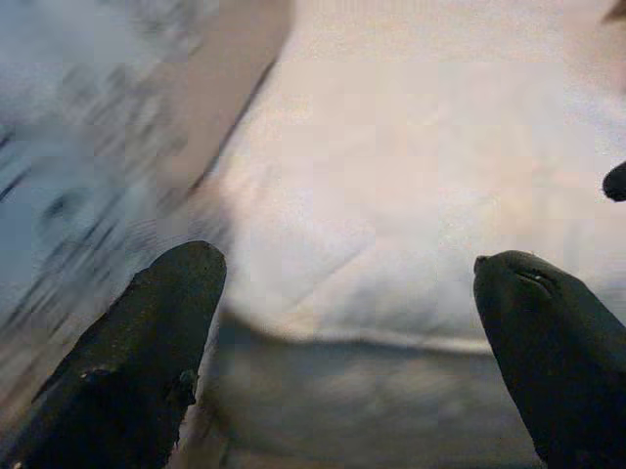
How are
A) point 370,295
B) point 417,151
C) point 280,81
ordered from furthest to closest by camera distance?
point 280,81 → point 417,151 → point 370,295

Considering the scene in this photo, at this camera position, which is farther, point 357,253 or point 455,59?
point 455,59

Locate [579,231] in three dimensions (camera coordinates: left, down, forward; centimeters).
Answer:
(-21.0, -0.3, 31.8)

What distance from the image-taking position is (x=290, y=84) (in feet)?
1.473

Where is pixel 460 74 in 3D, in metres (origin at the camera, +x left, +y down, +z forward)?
(-0.164, -0.185, 0.457)

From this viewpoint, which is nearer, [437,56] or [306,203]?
[306,203]

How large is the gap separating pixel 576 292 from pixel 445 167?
29.6 centimetres

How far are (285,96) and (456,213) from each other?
8.96 inches

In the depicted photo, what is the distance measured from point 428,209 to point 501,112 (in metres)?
0.162

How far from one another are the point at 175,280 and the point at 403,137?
340 millimetres

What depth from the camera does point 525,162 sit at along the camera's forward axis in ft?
1.162

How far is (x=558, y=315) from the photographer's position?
0.070m

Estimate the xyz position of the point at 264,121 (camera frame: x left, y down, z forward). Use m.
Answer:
(0.053, -0.113, 0.397)

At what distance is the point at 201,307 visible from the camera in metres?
0.086

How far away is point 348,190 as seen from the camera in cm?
33.8

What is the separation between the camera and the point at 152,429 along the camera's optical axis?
0.217 feet

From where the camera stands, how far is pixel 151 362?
0.066 metres

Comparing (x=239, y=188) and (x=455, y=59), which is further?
(x=455, y=59)

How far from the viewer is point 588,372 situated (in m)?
0.063

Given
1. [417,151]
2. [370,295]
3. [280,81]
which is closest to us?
[370,295]

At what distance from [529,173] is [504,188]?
3.2 cm

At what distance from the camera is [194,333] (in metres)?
0.081

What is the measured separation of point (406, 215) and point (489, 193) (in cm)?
7.6
